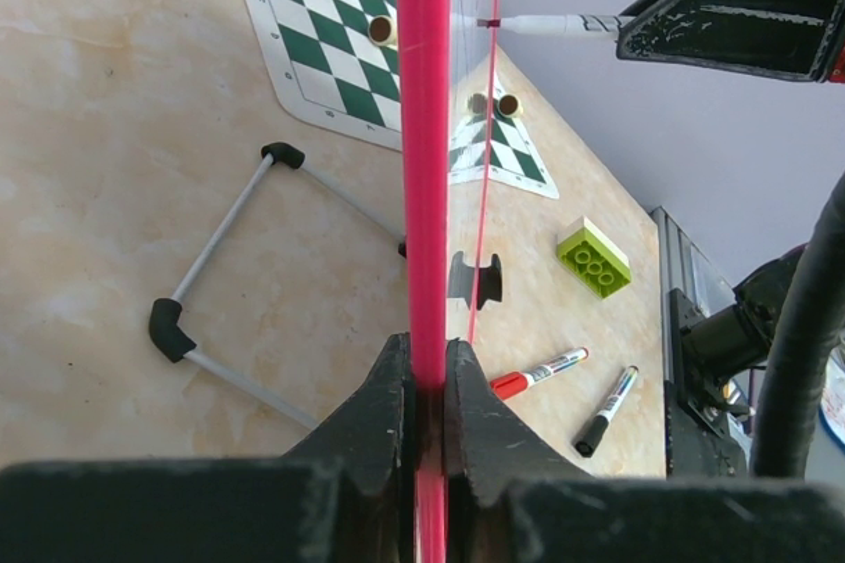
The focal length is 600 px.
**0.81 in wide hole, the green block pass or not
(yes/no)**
no

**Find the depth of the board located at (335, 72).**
roughly 17.1 in

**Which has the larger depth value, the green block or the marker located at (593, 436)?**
the green block

